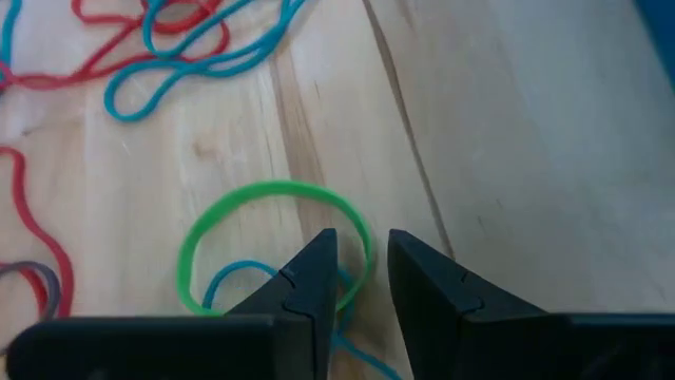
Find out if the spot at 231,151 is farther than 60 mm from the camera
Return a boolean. true
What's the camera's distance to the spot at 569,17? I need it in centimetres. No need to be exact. 12 cm
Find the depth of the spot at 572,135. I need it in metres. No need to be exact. 0.11 m
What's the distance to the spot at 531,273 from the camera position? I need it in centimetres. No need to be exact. 10 cm
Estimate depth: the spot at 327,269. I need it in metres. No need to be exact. 0.08 m
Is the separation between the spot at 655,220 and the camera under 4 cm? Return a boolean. false
